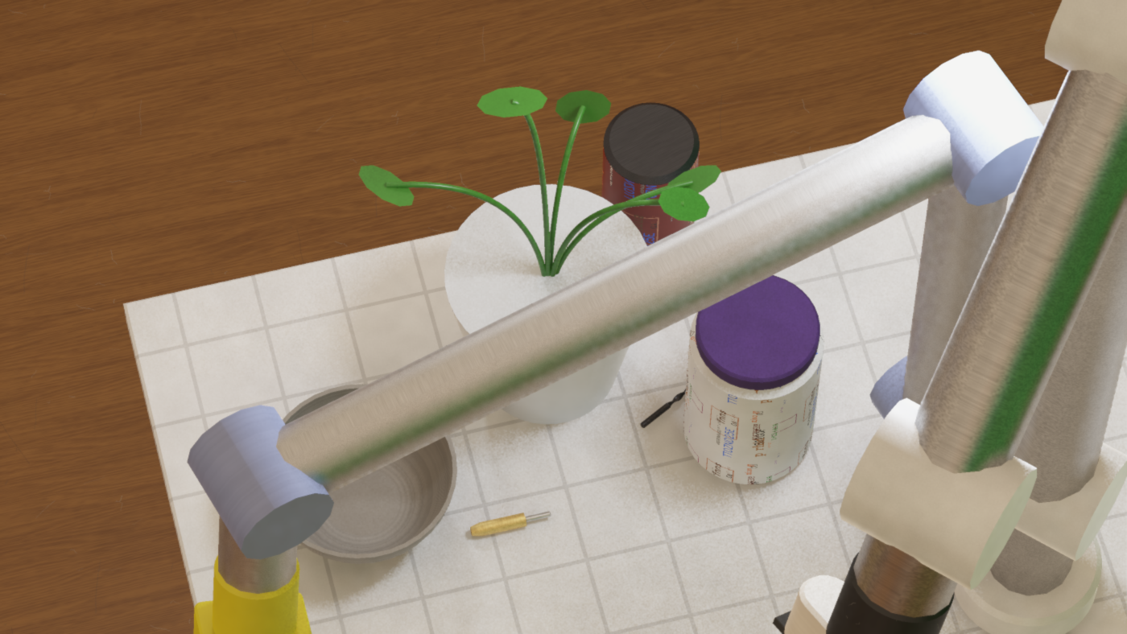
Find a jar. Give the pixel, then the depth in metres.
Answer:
[753, 382], 2.738 metres

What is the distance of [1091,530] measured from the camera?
2.688m

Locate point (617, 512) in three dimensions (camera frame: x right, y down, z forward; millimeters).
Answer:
(37, 134, 2857)

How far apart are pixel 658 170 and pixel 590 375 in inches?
5.95

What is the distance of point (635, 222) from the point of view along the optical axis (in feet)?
9.492

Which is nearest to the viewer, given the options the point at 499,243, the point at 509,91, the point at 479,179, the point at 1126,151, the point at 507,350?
the point at 1126,151

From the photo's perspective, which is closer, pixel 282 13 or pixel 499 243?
pixel 499 243

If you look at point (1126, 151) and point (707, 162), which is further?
point (707, 162)

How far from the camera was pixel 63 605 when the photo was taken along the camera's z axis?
377.2 cm

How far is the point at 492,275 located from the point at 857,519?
576 mm

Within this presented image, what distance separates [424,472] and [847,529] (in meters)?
0.292

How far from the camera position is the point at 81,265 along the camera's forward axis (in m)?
3.942

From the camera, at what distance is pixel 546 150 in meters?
4.006

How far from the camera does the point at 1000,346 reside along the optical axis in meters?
2.234

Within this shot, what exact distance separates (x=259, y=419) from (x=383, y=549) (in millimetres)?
421

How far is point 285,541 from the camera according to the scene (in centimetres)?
243.4

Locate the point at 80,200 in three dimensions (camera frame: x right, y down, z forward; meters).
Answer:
(-0.461, -0.111, 3.976)

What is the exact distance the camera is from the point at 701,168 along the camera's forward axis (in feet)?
9.018
